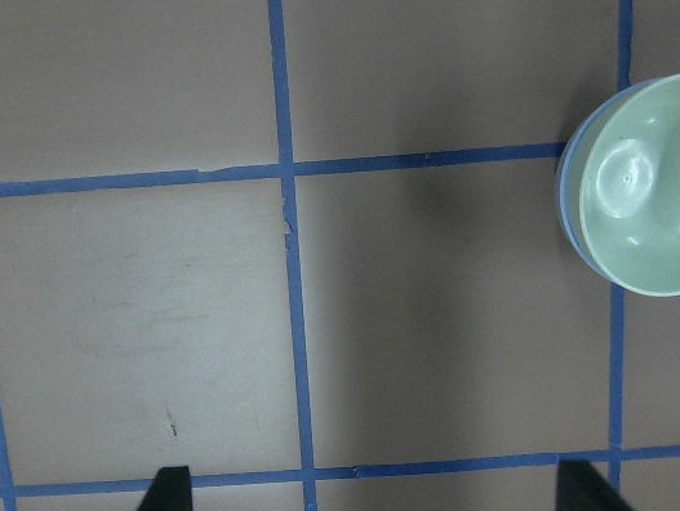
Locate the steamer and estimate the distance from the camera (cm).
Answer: not in view
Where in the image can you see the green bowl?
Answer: (662,181)
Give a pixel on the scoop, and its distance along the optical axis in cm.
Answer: can't see any scoop
